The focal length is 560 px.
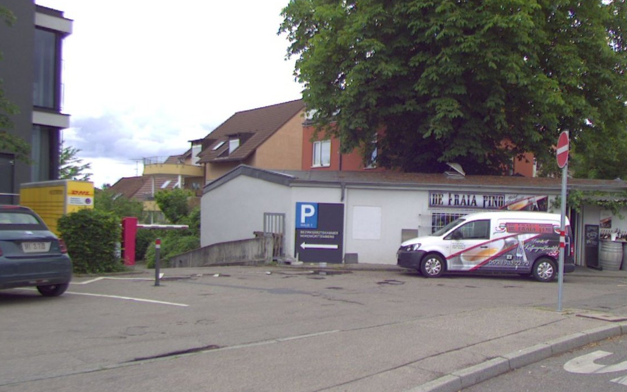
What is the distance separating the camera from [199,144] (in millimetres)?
45427

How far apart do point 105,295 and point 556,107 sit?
15578 millimetres

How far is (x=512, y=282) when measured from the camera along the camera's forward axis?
1351 cm

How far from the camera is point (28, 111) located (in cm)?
2138

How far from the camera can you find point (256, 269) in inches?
604

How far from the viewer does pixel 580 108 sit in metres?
21.5

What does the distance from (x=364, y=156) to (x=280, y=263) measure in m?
10.7

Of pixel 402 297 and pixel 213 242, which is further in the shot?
pixel 213 242

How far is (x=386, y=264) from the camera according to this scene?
17.0m

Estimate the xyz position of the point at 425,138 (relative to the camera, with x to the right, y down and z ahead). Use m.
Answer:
(4.30, -2.10, 21.17)

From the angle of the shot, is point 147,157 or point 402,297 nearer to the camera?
point 402,297

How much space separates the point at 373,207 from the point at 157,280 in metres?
7.96

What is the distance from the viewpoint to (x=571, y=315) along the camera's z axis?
8334 mm

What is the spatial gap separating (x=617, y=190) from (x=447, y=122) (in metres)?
6.39

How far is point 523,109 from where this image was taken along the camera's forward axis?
65.6 ft

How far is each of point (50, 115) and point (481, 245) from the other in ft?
54.2

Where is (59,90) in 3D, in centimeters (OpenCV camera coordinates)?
(-956, -381, 2223)

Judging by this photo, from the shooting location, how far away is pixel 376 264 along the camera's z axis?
17057 mm

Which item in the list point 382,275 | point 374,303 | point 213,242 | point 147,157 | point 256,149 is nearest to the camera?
point 374,303

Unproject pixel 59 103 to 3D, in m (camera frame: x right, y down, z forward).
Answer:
(-9.59, -3.37, 22.26)

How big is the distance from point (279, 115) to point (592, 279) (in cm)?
3029

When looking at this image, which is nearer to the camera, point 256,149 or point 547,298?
point 547,298

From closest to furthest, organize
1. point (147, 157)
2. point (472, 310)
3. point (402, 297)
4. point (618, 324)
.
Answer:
point (618, 324), point (472, 310), point (402, 297), point (147, 157)
